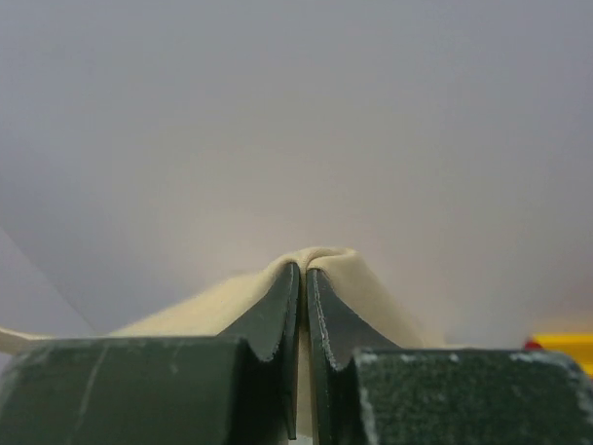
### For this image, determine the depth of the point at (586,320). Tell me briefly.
Maybe 57.2 cm.

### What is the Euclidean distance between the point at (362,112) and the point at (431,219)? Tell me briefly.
Best guess: 18.3 cm.

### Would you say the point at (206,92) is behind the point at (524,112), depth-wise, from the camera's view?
Yes

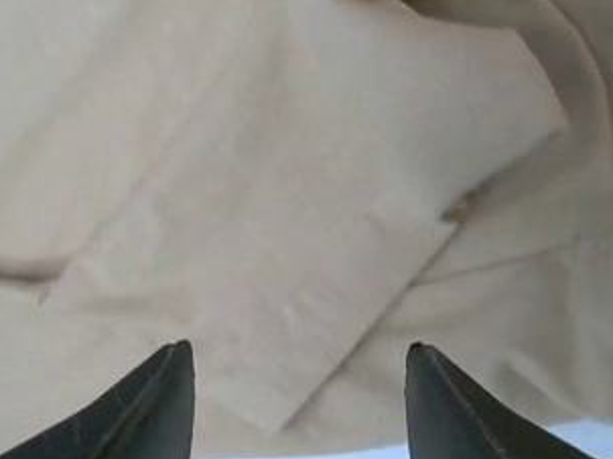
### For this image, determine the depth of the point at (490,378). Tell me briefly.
Maybe 23.4 cm.

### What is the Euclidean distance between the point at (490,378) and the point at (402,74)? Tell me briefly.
Best guess: 9.2 cm.

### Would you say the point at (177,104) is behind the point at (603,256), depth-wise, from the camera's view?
Yes

